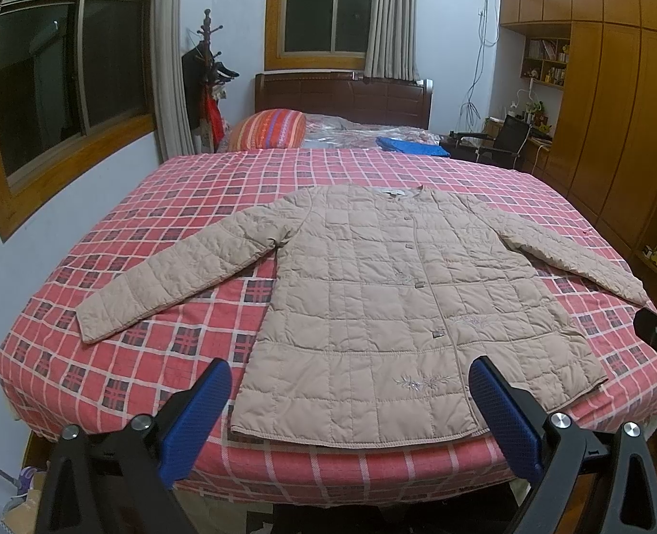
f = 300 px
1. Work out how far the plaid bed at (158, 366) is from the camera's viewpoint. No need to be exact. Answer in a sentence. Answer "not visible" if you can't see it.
Seen from the camera, the plaid bed at (158, 366) lies at a depth of 32 centimetres.
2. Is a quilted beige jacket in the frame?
yes
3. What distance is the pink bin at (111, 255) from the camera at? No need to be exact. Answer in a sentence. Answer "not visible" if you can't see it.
not visible
